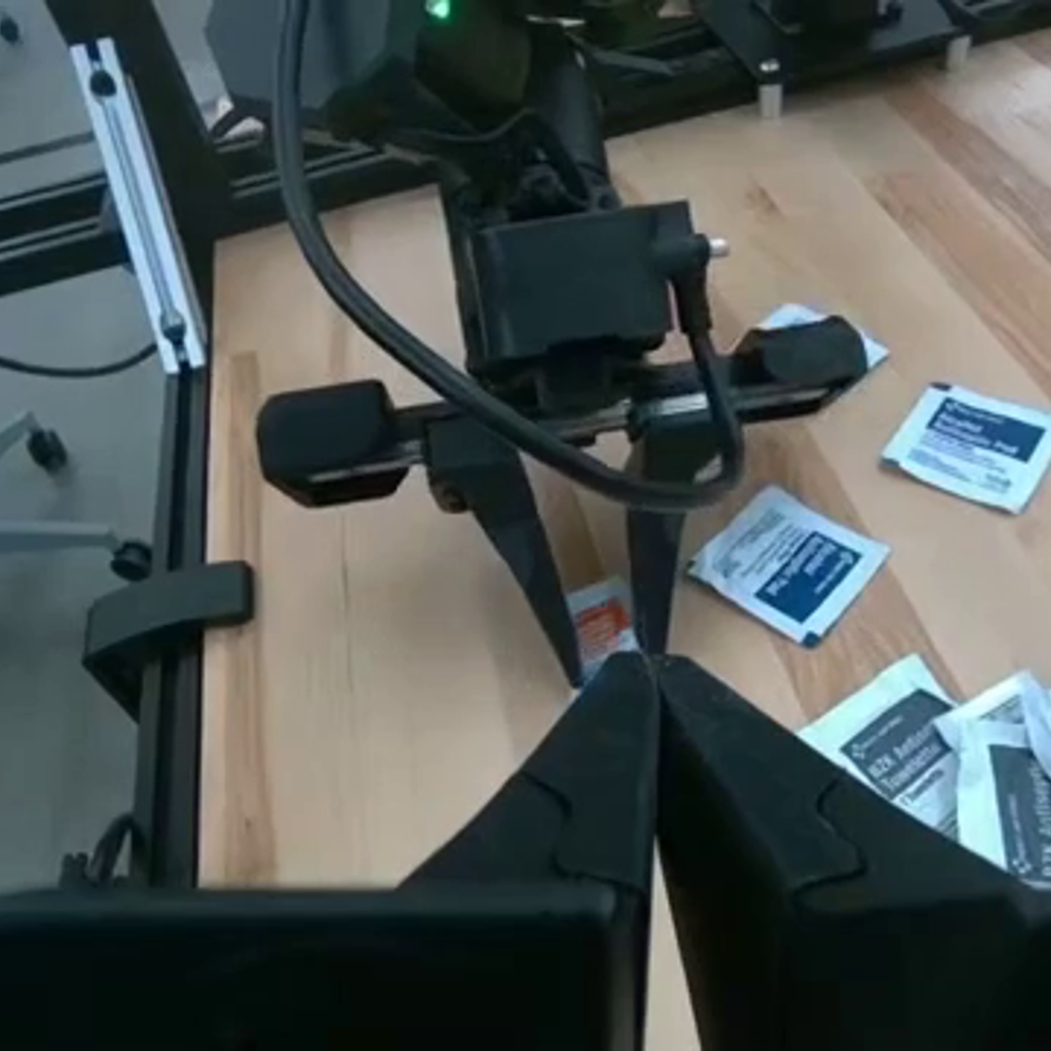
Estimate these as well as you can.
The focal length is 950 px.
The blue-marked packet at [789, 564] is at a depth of 31.7 centimeters.
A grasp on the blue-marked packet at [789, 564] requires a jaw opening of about 4.9 centimeters.
